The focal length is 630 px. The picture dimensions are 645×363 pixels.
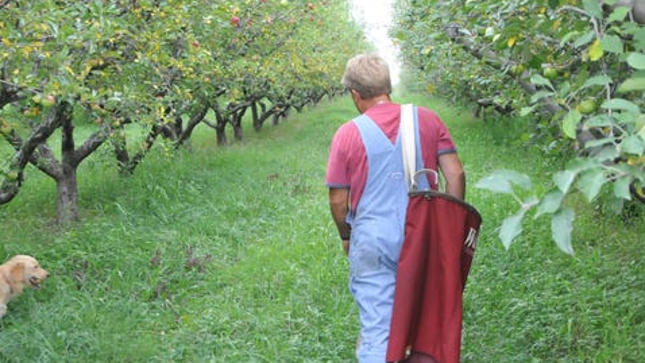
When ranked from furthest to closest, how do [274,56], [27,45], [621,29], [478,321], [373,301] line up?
[274,56] → [478,321] → [27,45] → [373,301] → [621,29]

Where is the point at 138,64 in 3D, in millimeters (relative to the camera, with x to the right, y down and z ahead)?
(-1973, -1257, 6542)

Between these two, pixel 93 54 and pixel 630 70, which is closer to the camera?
pixel 630 70

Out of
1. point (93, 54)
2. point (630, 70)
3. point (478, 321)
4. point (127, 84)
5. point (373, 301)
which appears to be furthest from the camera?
point (127, 84)

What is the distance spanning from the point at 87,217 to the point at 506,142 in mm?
9305

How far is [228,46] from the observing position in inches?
457

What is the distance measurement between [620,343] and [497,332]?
727 millimetres

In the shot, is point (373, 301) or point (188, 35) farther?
point (188, 35)

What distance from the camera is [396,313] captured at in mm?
2997

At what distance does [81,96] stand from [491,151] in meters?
10.00

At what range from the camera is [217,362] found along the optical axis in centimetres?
430

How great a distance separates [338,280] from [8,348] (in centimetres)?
269

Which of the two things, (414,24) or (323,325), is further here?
(414,24)

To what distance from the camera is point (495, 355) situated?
409 centimetres

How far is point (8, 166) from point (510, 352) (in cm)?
456

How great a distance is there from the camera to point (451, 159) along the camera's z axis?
3.19 metres

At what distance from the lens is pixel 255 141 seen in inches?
711

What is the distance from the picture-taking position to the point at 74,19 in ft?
15.0

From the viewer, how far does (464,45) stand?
358 centimetres

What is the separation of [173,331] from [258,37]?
27.3 ft

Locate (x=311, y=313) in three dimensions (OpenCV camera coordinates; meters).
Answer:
(-0.10, 1.03, 4.97)

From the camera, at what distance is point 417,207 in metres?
2.95

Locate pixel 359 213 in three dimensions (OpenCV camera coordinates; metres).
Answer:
(0.18, 0.16, 3.17)
